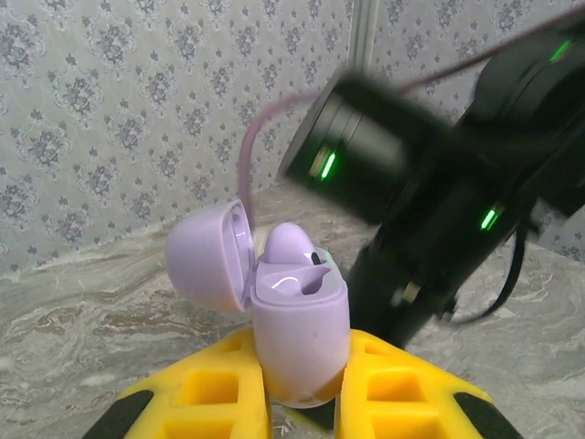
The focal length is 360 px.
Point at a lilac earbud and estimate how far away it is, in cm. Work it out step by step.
Location: (289, 246)
Edges: (265, 242), (313, 244)
Apparent size = sqrt((313 - 265)^2 + (244 - 242)^2) = 48 px
Real size: about 1.3 cm
Distance = focal length * real size / apparent size = 360 * 1.3 / 48 = 9.8 cm
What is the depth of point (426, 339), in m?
0.440
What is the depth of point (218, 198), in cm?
74.5
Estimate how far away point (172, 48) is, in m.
0.566
